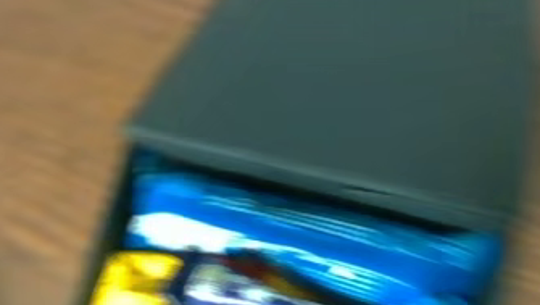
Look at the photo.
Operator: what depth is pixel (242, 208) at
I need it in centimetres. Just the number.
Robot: 25.3
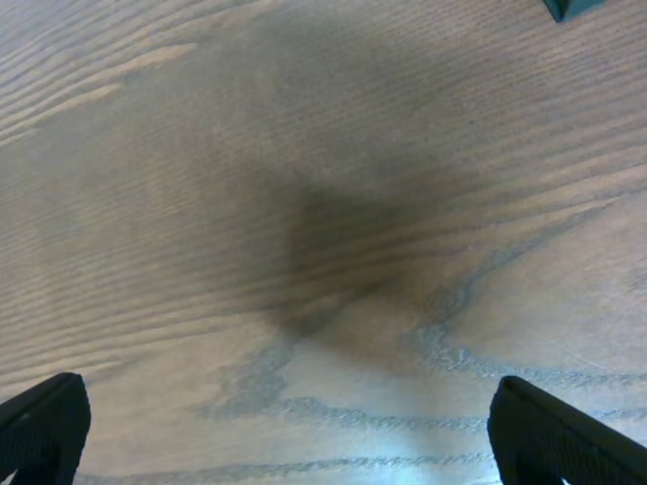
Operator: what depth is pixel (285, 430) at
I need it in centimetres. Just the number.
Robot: 22.1
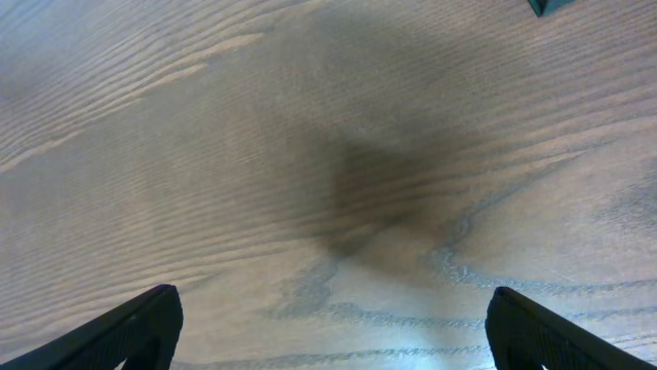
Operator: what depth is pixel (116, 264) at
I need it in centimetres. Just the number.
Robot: 29.0
